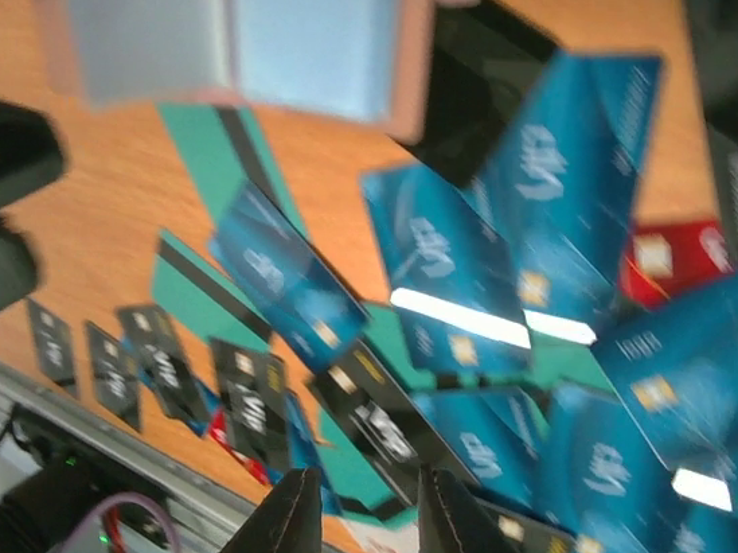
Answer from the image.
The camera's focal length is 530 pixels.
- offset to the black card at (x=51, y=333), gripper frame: Left 25.0 cm, then down 12.5 cm, then forward 28.9 cm
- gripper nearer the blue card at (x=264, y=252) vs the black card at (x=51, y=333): The blue card
